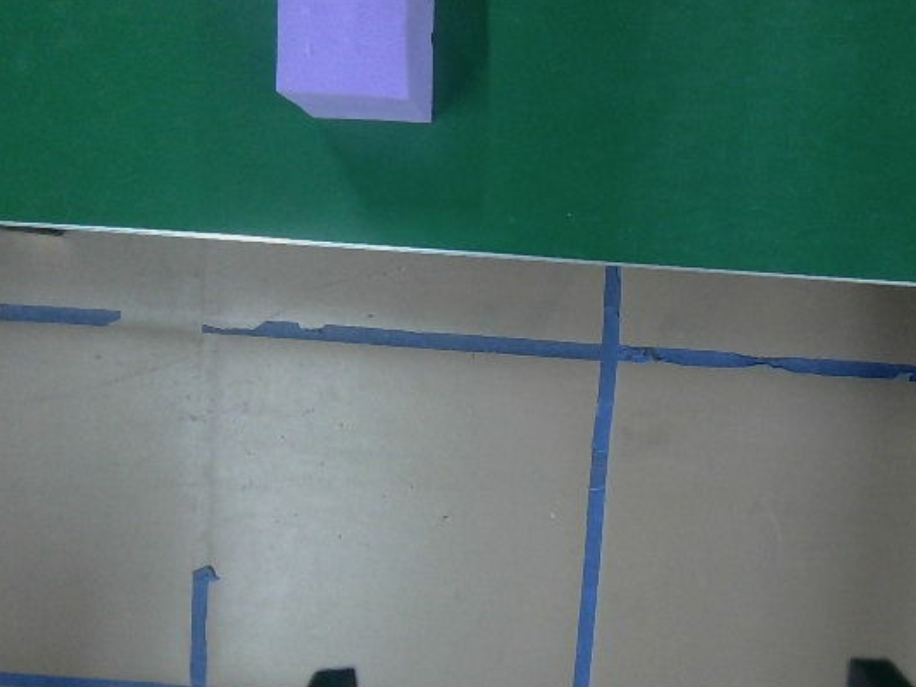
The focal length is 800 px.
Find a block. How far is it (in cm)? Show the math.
Location: (357, 45)
Edge pixels: (276, 50), (432, 50)
Span in pixels = 432 - 276 = 156 px
Real span ≈ 7.3 cm
Distance from the camera = focal length * real span / span in pixels = 800 * 7.3 / 156 = 37.4 cm
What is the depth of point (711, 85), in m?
0.401
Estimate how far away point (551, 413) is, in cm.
49.9
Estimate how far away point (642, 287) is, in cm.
48.9
